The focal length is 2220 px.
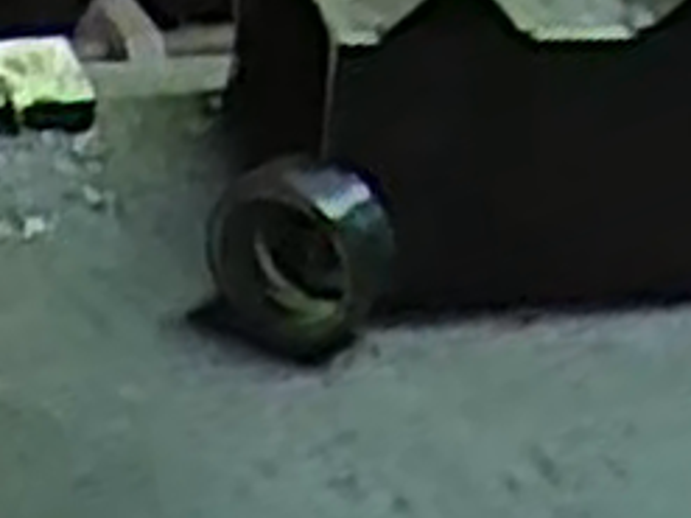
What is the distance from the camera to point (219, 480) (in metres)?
0.48

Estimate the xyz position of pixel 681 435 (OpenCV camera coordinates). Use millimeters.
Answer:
(77, 41, 511)

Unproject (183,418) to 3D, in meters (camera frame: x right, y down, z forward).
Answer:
(-0.037, 0.036, 0.505)

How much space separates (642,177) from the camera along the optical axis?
0.55 m

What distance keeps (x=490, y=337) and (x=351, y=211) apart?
0.05 m

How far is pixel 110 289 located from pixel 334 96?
8.0 centimetres

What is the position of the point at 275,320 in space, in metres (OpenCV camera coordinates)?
(-0.017, 0.015, 0.535)

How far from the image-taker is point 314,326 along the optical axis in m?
0.53

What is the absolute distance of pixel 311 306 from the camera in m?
0.54

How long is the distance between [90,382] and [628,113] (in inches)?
5.72

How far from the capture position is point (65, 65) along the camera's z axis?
0.62m

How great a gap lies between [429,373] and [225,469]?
64mm

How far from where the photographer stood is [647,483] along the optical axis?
1.616ft

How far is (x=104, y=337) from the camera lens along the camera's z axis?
0.54 m

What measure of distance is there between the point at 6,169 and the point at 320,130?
109 mm

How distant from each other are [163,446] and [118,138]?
14.5 cm

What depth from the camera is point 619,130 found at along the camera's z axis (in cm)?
54.5

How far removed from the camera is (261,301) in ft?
1.77
